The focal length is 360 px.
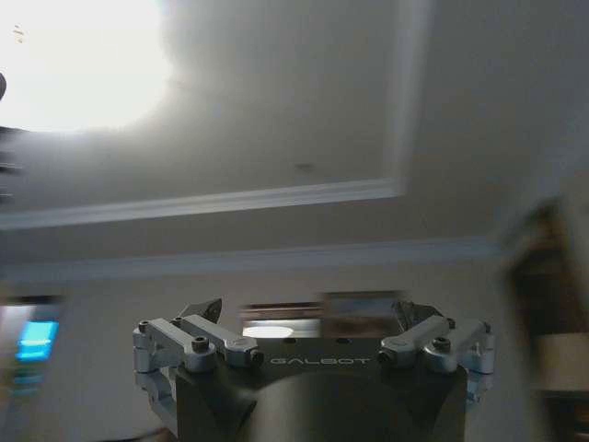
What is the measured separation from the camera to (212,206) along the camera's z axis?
250.5 centimetres

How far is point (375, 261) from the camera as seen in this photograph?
9.722ft

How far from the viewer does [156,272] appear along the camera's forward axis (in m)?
3.204

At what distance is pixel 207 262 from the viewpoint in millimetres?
3160
